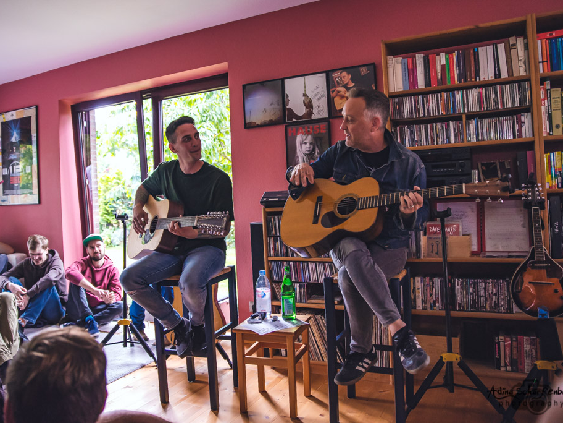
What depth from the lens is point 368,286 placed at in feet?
5.79

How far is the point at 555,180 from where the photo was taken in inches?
89.4

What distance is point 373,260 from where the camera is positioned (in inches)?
74.0

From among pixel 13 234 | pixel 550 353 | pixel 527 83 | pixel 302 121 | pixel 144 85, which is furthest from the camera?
pixel 13 234

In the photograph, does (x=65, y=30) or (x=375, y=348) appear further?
(x=65, y=30)

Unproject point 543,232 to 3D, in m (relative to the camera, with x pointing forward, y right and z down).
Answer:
(2.20, 1.36, 0.11)

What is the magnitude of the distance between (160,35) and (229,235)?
1.84m

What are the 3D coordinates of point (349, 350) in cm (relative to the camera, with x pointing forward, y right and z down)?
(221, 36, 73)

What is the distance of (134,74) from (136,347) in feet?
7.94

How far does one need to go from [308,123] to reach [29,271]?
9.72 feet

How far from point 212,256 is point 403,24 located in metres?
1.97

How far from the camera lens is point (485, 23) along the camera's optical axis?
7.92ft

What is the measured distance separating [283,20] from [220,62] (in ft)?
2.02

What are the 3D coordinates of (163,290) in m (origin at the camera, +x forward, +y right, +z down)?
(3.37, -0.97, 0.65)

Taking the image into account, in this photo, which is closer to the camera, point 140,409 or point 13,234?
point 140,409

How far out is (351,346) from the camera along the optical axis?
1.95 m

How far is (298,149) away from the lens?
3099 mm

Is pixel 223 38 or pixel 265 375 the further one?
pixel 223 38

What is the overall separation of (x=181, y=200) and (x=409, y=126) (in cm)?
144

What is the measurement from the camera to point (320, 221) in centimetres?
201

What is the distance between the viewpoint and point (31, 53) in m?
3.87

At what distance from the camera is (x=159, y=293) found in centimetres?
232

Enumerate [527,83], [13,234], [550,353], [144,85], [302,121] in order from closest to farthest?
1. [550,353]
2. [527,83]
3. [302,121]
4. [144,85]
5. [13,234]
